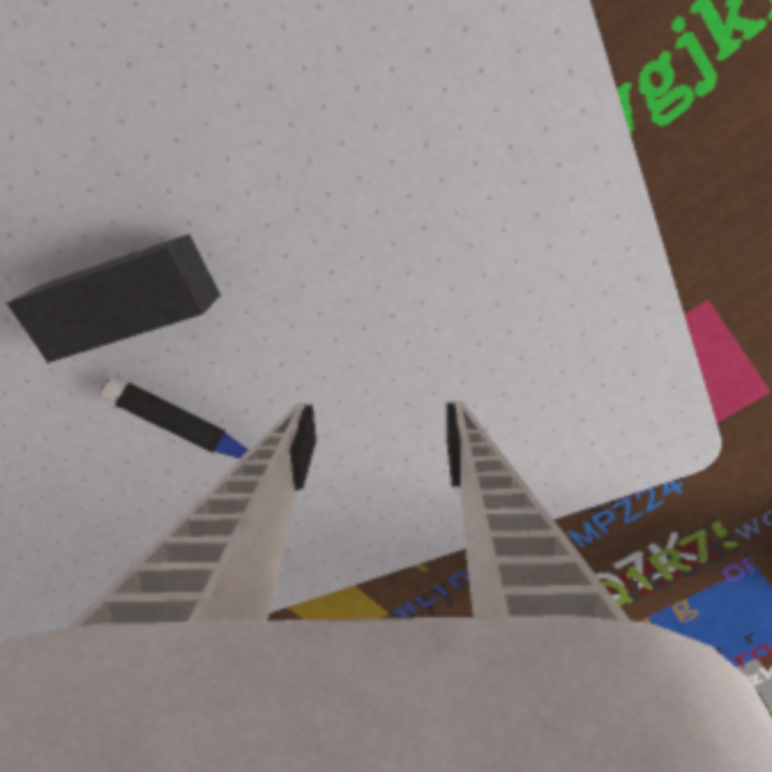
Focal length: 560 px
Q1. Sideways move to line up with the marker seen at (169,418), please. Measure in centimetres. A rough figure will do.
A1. left by 11

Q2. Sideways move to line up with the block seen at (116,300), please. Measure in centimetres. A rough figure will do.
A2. left by 11

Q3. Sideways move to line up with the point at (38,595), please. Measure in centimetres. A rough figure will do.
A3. left by 22

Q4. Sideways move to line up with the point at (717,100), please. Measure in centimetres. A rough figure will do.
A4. right by 13

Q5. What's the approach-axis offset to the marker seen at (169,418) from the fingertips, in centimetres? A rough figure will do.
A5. 10

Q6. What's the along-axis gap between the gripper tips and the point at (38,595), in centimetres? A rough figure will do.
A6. 12

